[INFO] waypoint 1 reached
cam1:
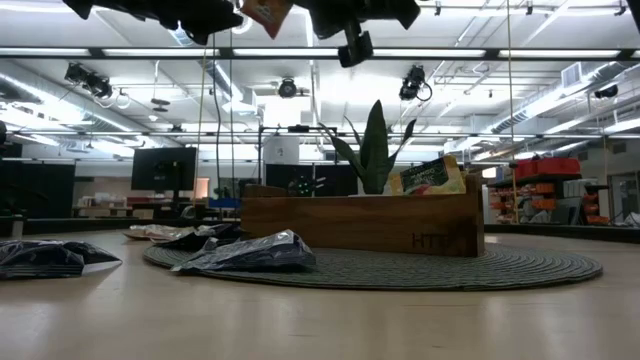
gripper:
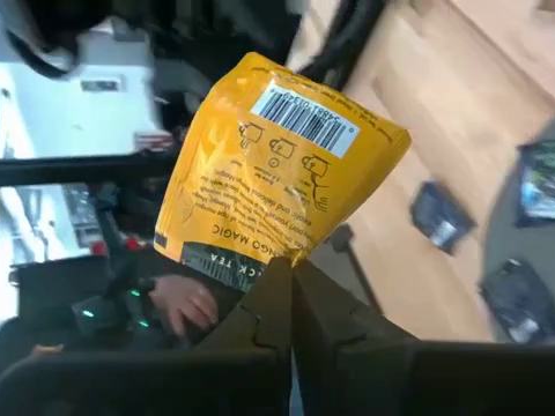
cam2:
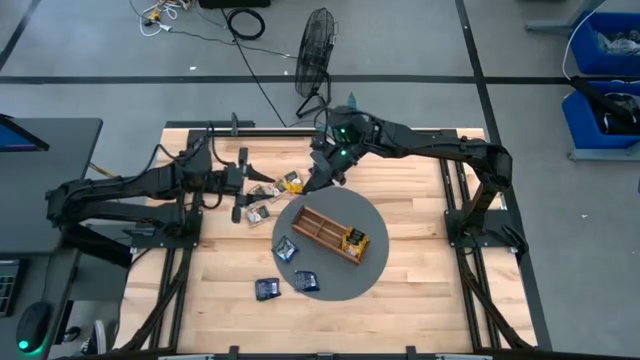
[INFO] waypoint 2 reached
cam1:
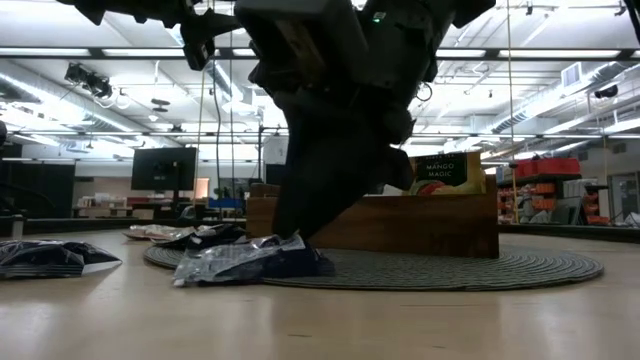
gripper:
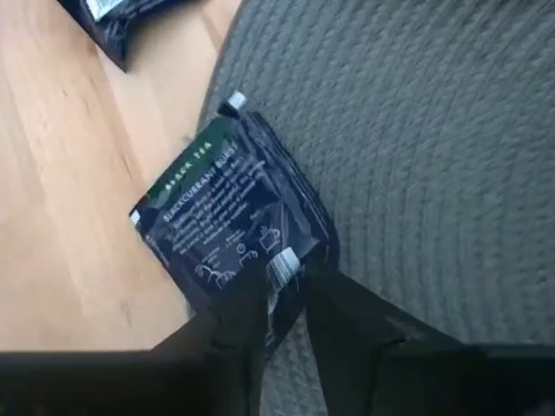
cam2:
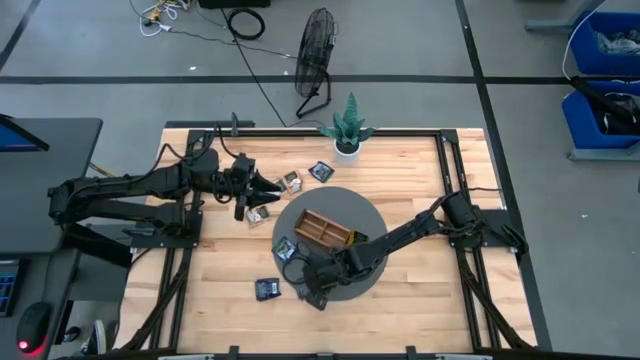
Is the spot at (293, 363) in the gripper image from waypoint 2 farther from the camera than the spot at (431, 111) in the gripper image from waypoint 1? no
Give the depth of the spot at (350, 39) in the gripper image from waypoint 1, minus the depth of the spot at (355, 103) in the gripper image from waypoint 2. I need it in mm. 386 mm
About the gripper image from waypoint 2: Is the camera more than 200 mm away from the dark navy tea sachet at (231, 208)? no
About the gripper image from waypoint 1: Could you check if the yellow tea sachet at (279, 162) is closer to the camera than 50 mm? no
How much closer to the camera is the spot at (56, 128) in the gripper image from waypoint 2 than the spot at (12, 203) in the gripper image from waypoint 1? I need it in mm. 3663 mm
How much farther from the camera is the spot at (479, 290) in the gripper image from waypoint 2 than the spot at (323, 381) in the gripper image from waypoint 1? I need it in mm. 43 mm
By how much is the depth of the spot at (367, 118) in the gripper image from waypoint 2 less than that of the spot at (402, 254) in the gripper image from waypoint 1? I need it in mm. 375 mm
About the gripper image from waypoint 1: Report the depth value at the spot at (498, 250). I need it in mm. around 374 mm
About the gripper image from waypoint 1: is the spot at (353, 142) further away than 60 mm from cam yes
